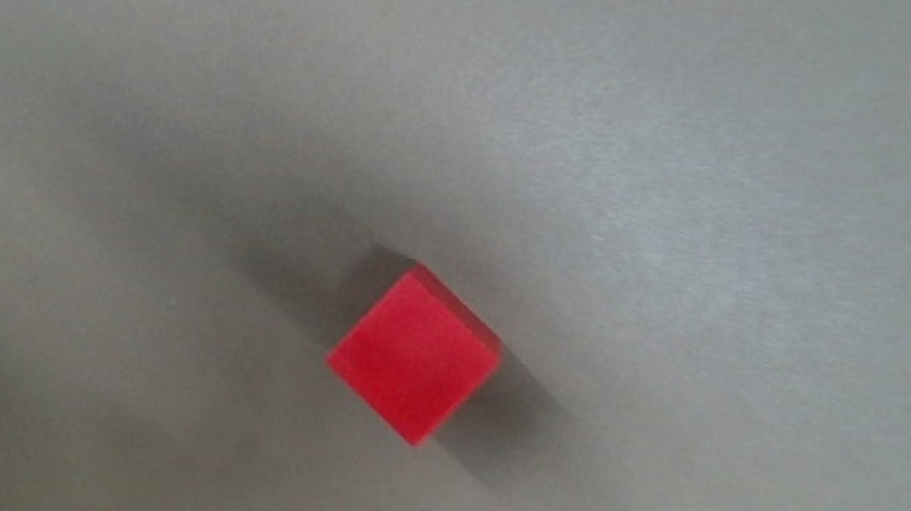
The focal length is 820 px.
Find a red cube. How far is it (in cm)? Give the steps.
Position in the image: (417, 356)
Endpoints: (372, 310), (463, 400)
Span in the image = √((463 − 372)² + (400 − 310)²) = 128 px
Physical span ≈ 3.6 cm
Depth = focal length × physical span / span in the image = 820 × 3.6 / 128 = 23.1 cm
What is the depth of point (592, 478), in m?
0.255
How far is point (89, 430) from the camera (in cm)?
28.0
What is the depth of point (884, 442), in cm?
24.1
